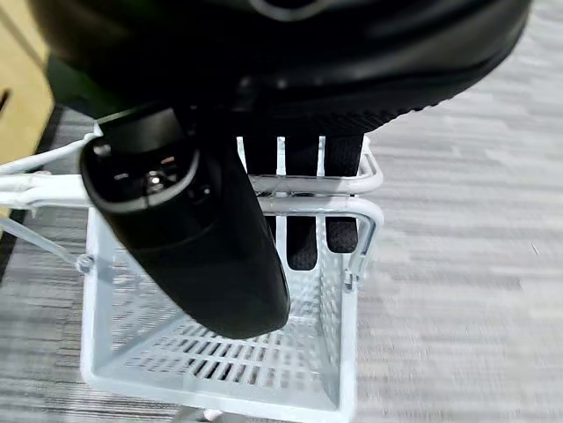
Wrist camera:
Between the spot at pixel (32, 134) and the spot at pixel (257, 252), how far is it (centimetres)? 79.4 centimetres
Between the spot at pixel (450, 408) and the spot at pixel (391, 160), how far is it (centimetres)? 61.0 centimetres
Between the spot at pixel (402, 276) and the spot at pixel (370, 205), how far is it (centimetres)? 59.6 centimetres
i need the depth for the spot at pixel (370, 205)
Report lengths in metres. 0.122 metres
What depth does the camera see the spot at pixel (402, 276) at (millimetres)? 641 millimetres
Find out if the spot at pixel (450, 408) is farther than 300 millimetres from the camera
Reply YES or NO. YES
